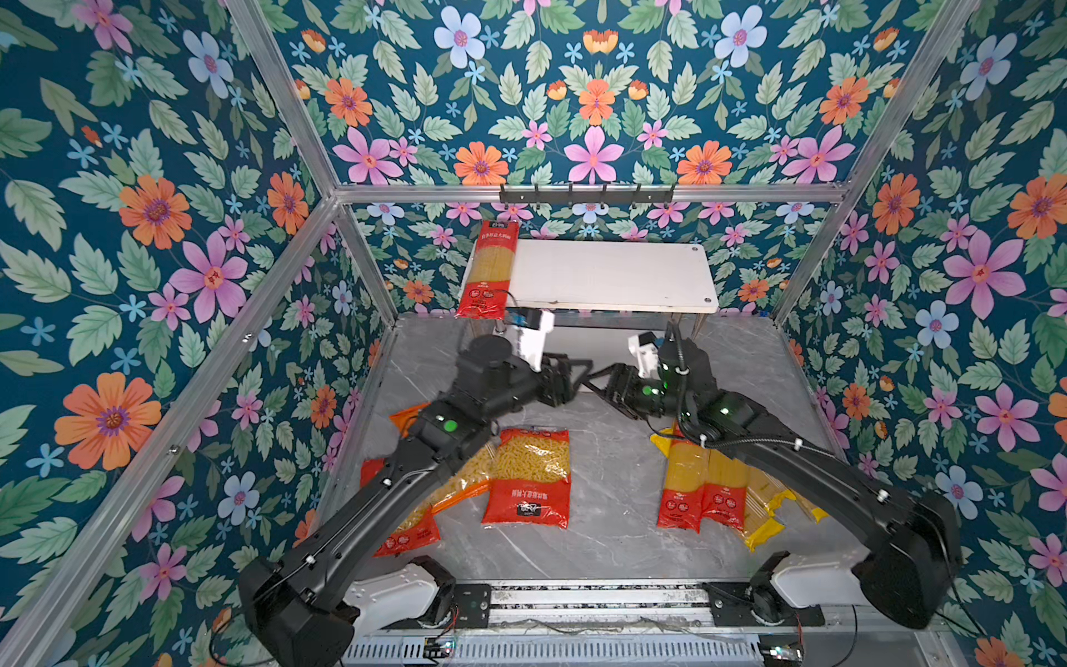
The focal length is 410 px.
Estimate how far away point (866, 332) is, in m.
0.925
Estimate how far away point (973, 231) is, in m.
0.676
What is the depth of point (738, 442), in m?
0.540
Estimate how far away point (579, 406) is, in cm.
101.3
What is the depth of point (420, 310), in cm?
125.8
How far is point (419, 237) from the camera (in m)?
1.058
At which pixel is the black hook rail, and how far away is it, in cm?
(537, 198), 93.8 cm
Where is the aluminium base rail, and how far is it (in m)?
(552, 604), 0.770 m
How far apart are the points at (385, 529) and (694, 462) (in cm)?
65.1
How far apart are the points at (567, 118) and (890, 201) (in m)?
0.695
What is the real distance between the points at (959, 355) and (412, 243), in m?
1.190
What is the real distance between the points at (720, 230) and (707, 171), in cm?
17.9
